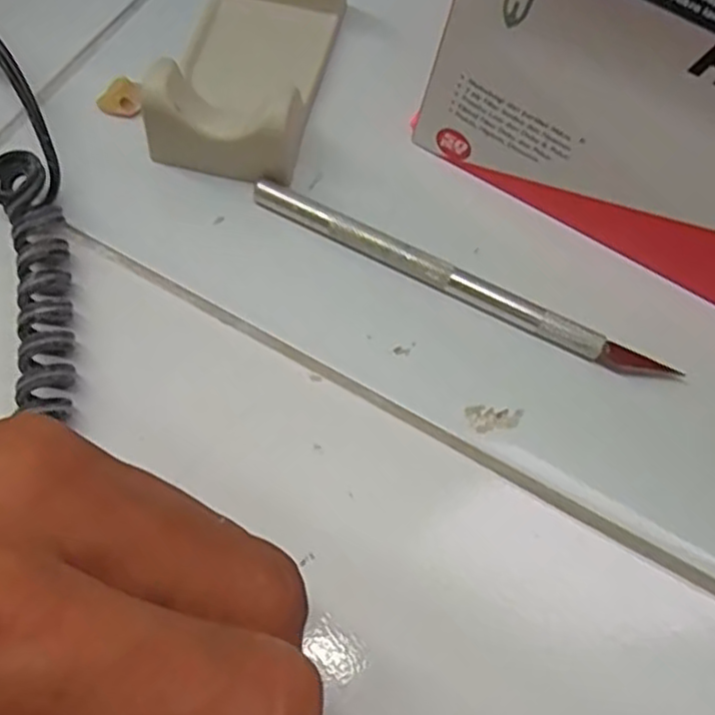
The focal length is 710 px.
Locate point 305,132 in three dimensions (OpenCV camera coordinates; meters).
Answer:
(-0.018, -0.077, 0.239)

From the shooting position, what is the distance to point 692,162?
0.762ft

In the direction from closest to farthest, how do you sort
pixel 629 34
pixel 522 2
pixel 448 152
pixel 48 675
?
pixel 48 675 → pixel 522 2 → pixel 629 34 → pixel 448 152

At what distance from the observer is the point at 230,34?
0.245 metres

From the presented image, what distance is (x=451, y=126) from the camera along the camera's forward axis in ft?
0.744

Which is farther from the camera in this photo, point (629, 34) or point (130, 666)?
point (629, 34)

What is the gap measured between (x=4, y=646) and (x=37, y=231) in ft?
0.432

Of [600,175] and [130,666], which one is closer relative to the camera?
[130,666]

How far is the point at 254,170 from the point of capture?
21.9 cm

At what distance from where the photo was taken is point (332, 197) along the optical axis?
233 millimetres

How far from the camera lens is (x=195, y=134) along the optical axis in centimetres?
20.2

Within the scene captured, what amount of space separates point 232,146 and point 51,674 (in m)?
0.153

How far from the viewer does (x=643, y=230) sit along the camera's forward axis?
222mm

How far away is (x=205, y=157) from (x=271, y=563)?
0.414 feet

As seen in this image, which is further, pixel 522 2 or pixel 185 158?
pixel 185 158

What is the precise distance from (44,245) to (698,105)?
200 mm

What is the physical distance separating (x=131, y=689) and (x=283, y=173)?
0.537ft

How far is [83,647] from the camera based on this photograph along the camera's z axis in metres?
0.098

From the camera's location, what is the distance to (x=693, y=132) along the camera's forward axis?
226mm

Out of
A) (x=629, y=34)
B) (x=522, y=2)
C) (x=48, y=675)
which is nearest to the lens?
(x=48, y=675)

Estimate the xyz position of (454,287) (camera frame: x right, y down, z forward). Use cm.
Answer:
(2.9, -2.2, 21.7)

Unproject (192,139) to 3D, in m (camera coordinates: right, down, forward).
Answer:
(-0.049, -0.065, 0.204)

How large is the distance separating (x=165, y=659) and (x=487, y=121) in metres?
0.175
